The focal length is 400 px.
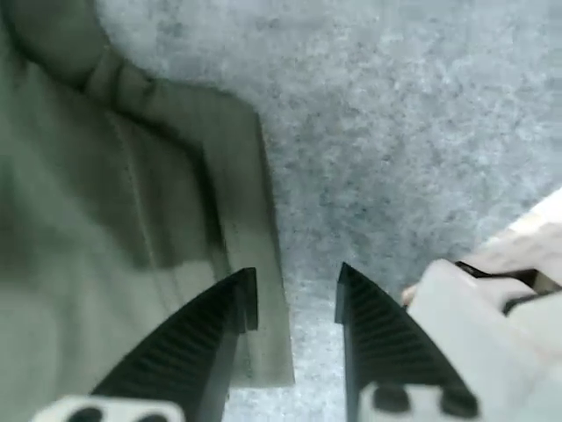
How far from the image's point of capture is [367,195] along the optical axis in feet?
0.463

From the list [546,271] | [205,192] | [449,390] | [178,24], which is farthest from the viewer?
[546,271]

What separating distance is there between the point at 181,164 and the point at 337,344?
0.101 metres

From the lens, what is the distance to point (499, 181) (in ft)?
0.451

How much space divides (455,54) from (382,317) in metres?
0.085

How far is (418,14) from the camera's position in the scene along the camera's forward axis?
11.8cm

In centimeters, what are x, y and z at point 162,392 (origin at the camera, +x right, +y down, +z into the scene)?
(-2.4, 3.6, 8.1)

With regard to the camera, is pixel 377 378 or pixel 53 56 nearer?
pixel 377 378

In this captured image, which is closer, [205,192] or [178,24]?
[178,24]

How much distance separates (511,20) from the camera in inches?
4.88

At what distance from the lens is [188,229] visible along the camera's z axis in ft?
0.425

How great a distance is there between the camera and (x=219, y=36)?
0.110m

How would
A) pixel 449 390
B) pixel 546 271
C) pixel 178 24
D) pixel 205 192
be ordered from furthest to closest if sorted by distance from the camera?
pixel 546 271 → pixel 205 192 → pixel 178 24 → pixel 449 390

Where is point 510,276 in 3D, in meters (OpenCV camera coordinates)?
(0.089, 0.024, 0.153)

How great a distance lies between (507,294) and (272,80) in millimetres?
110

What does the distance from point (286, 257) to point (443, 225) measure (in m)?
0.058

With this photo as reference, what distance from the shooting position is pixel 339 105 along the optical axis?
0.125 m

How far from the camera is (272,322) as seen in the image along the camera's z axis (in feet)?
0.507

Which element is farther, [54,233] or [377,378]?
[54,233]

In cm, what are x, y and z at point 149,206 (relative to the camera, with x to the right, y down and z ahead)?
(-4.1, -0.2, 12.4)

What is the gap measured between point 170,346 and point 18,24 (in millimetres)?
97

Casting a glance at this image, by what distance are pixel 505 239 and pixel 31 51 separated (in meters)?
0.166

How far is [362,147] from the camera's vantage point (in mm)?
133
